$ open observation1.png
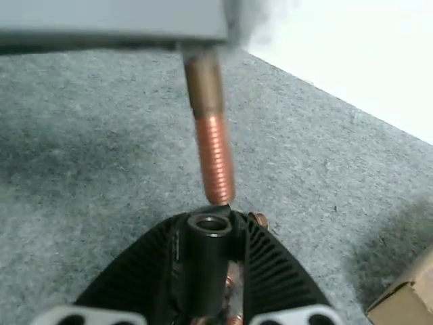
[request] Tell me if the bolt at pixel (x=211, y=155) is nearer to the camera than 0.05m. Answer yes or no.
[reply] no
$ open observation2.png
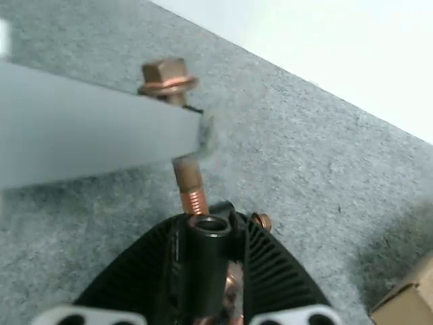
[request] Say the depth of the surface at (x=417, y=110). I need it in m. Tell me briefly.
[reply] The depth of the surface at (x=417, y=110) is 0.397m.
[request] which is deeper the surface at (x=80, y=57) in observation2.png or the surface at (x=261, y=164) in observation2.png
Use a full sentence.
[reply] Measured from the camera, the farther of the surface at (x=80, y=57) in observation2.png and the surface at (x=261, y=164) in observation2.png is the surface at (x=80, y=57) in observation2.png.
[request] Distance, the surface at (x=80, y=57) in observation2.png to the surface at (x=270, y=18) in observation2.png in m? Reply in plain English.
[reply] Straight-line distance, the surface at (x=80, y=57) in observation2.png to the surface at (x=270, y=18) in observation2.png: 0.274m.
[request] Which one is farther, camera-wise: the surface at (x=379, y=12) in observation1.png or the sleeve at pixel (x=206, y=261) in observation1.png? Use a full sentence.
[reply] Comparing how far the surface at (x=379, y=12) in observation1.png and the sleeve at pixel (x=206, y=261) in observation1.png are from the camera, the farther is the surface at (x=379, y=12) in observation1.png.
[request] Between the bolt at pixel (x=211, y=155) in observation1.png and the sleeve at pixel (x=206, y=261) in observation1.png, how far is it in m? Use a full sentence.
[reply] Going straight from the sleeve at pixel (x=206, y=261) in observation1.png to the bolt at pixel (x=211, y=155) in observation1.png covers 0.038m.
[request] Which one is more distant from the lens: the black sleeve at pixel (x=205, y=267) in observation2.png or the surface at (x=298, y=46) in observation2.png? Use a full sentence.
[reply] Looking at the black sleeve at pixel (x=205, y=267) in observation2.png and the surface at (x=298, y=46) in observation2.png, the one further back is the surface at (x=298, y=46) in observation2.png.
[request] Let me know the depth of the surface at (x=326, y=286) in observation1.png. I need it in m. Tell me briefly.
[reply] The surface at (x=326, y=286) in observation1.png sits 0.222m from the camera.
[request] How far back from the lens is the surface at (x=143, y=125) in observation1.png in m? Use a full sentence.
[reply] The surface at (x=143, y=125) in observation1.png has a depth from the camera of 0.309m.
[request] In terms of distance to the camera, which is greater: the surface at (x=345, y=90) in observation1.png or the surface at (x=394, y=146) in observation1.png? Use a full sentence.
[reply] Of the surface at (x=345, y=90) in observation1.png and the surface at (x=394, y=146) in observation1.png, the more distant from the viewpoint is the surface at (x=345, y=90) in observation1.png.
